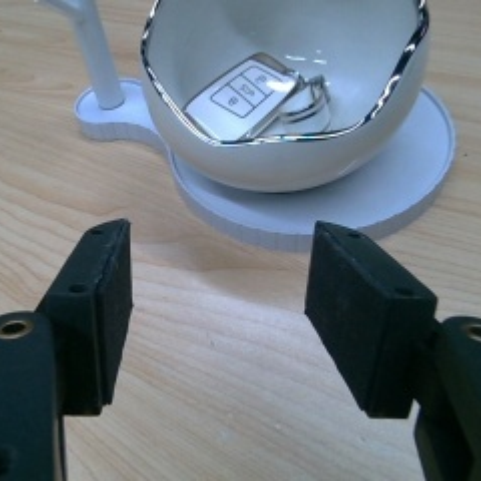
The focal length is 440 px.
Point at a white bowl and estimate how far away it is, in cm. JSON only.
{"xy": [355, 43], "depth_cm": 23.4}
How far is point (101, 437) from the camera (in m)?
0.189
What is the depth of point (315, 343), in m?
0.199
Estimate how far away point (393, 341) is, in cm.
7.5
